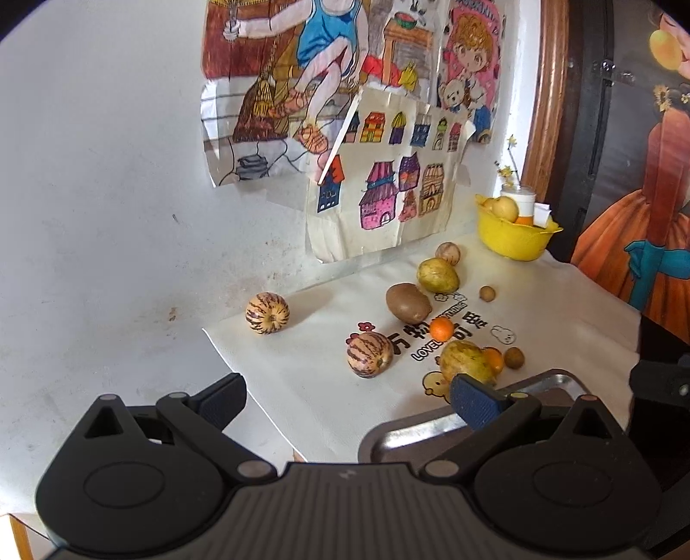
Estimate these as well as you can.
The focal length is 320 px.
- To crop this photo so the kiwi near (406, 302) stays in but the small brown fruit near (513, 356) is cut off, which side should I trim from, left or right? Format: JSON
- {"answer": "right"}
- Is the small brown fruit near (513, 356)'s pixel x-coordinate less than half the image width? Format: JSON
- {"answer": "no"}
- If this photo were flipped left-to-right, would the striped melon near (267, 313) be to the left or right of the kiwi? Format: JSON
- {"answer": "right"}
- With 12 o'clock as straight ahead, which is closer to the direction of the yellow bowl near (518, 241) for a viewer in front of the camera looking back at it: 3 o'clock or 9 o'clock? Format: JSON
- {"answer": "9 o'clock"}
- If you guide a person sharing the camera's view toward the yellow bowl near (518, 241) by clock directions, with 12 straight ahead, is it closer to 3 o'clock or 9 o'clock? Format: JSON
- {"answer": "3 o'clock"}
